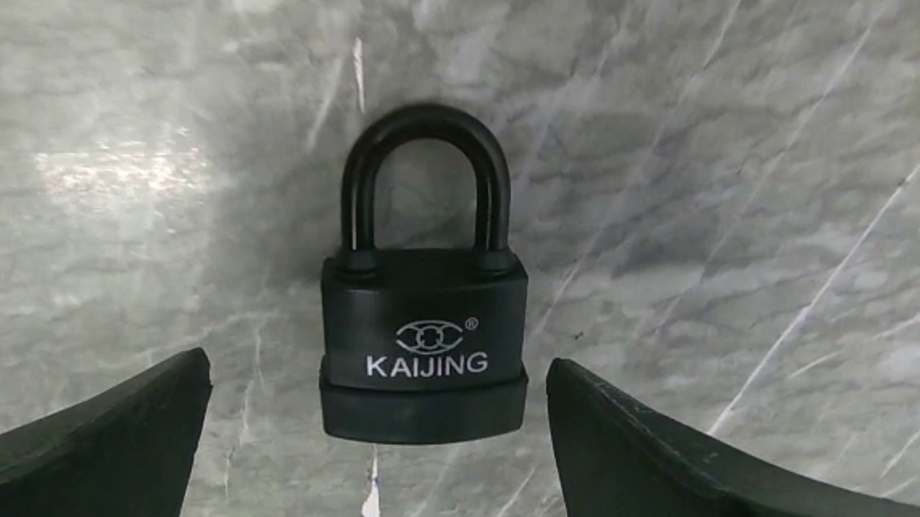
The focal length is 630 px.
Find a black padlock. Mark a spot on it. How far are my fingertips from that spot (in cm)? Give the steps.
Where the fingertips would meet: at (377, 369), depth ~ 14.9 cm
Black padlock: at (424, 326), depth ~ 15.8 cm
Ahead = object depth - fingertip depth = 15.8 - 14.9 = 0.9 cm
Right of the fingertips ~ 1.1 cm
Down from the fingertips ~ -1.0 cm
Straight-line distance = sqrt(ahead**2 + right**2 + down**2) = sqrt(0.9**2 + 1.1**2 + (-1.0)**2) = 1.7 cm
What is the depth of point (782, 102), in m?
0.16
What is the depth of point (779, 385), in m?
0.21
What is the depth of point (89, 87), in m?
0.15
